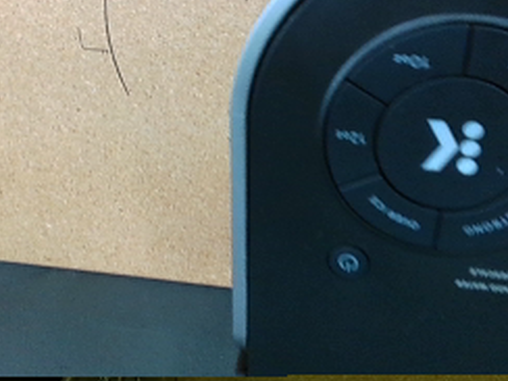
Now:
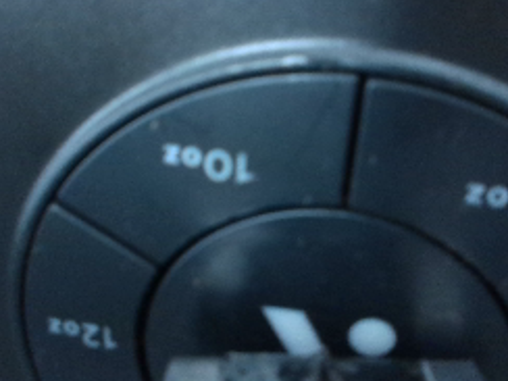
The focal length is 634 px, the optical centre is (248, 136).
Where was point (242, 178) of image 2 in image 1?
[426, 66]
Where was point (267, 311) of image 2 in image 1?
[429, 121]
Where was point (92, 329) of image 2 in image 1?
[355, 135]
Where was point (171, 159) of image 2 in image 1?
[396, 60]
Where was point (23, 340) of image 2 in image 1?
[318, 146]
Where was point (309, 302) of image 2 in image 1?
[447, 116]
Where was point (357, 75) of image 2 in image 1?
[473, 23]
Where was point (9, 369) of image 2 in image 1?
[309, 161]
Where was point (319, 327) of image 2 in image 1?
[452, 129]
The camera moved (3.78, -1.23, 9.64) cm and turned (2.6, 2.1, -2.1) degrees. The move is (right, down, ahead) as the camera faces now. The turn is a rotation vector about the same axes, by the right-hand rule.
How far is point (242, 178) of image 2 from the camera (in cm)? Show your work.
Match in image 1: (426, 66)
Lens distortion: small
Corrected for the turn = (426, 66) rotated by (-2.6, -2.1, 2.1) degrees = (402, 102)
Shift in x = 402 - 242 = 160 px
Pixels from centre = 402 - 248 = 154 px
Depth = (focal length × move right - pixels from centre × move ahead) / shift = (634 × 3.78 - 154 × 9.64) / 160 = (2396.52 - 1484.56) / 160 = 911.96 / 160 = 5.7 cm
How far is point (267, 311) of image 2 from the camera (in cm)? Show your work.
Match in image 1: (429, 121)
Lens distortion: small
Corrected for the turn = (429, 121) rotated by (-2.6, -2.1, 2.1) degrees = (404, 156)
Shift in y = 156 - 311 = -155 px
Pixels from centre = 156 - 136 = 20 px
Depth = (focal length × move down - pixels from centre × move ahead) / shift = (634 × (-1.23) - 20 × 9.64) / (-155) = (-779.82 - 192.8) / (-155) = -972.62 / (-155) = 6.3 cm
